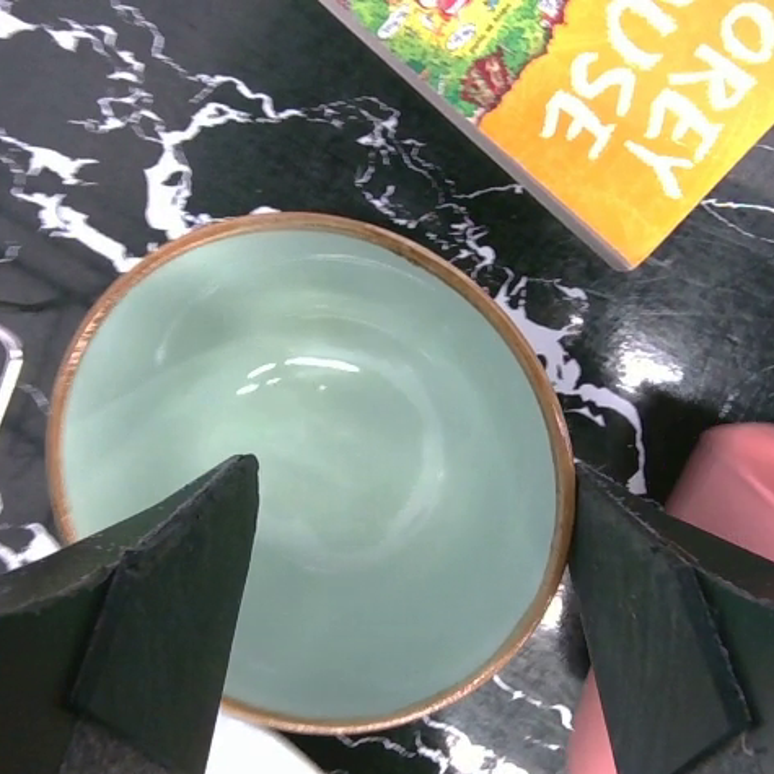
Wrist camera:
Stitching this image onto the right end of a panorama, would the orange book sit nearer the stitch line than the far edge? No
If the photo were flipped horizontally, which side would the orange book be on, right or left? Left
